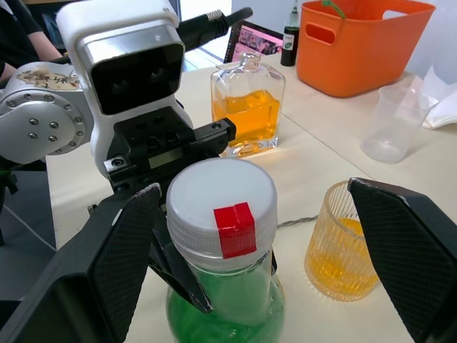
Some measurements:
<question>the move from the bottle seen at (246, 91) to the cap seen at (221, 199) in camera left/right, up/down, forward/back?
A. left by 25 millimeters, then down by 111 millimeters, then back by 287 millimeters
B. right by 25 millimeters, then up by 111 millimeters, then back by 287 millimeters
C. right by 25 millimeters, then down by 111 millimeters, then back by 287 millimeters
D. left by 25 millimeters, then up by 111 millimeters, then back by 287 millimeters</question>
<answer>A. left by 25 millimeters, then down by 111 millimeters, then back by 287 millimeters</answer>
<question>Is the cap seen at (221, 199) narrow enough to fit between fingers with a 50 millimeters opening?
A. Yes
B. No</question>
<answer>A. Yes</answer>
